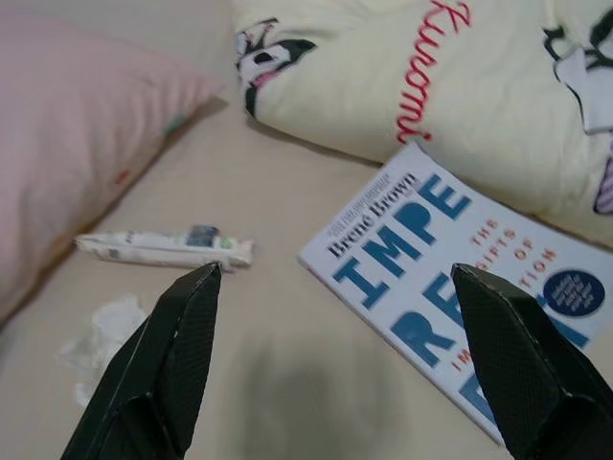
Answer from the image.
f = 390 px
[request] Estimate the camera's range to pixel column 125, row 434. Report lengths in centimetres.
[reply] 6.5 cm
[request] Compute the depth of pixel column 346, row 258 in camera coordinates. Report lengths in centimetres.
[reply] 31.9 cm
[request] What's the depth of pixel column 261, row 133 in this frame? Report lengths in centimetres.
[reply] 41.2 cm
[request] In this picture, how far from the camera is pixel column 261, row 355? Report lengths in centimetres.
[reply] 28.8 cm
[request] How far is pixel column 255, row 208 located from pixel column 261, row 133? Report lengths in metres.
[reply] 0.096 m
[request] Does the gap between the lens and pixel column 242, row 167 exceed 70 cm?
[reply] Nope
